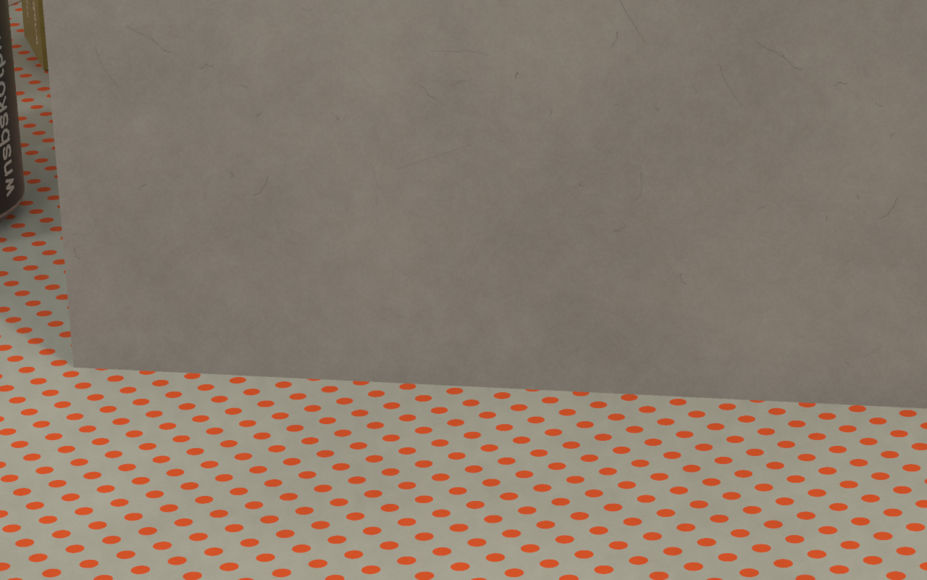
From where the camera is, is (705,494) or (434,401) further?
(434,401)

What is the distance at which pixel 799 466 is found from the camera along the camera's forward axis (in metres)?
0.680

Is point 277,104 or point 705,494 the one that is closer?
point 705,494

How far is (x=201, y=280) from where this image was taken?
0.732 metres

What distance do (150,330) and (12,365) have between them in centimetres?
3.8

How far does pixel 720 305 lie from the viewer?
27.87 inches

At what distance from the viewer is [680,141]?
69.5 centimetres

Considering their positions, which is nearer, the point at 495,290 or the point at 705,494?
the point at 705,494

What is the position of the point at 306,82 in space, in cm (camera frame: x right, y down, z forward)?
(-3.7, -4.9, 70.8)

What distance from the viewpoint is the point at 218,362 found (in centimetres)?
73.9

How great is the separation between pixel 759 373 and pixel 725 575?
92mm

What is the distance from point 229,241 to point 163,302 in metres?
0.024

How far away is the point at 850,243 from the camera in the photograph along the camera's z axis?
696 mm

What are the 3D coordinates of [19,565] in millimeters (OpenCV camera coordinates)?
(-95, 59, 645)

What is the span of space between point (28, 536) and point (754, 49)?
195 mm

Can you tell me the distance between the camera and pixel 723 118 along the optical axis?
0.691 meters

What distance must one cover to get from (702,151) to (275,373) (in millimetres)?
121

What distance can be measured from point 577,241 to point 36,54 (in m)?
0.337

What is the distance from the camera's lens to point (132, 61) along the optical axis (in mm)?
714

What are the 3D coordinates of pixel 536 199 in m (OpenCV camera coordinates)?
(0.017, -0.021, 0.707)

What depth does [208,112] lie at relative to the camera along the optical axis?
0.715 meters
